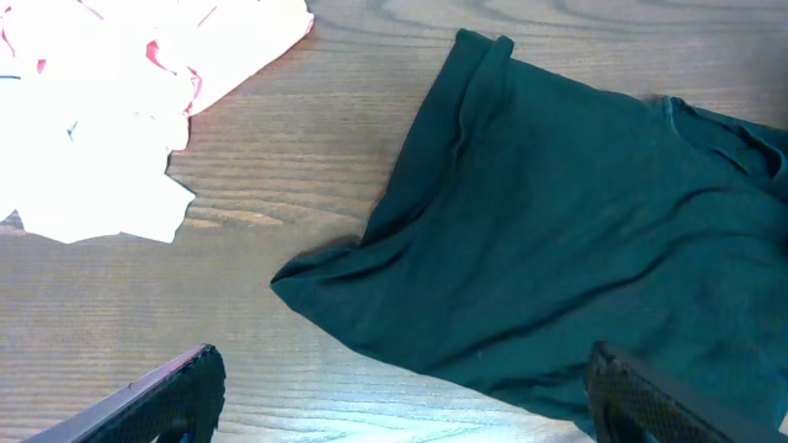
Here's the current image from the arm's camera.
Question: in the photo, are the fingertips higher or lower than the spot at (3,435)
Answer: higher

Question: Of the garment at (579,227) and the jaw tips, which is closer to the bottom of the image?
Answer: the jaw tips

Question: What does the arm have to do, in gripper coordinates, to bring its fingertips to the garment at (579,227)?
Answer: right: 16.8 centimetres, down: 9.4 centimetres, forward: 25.9 centimetres

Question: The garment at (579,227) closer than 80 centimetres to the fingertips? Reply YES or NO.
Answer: YES

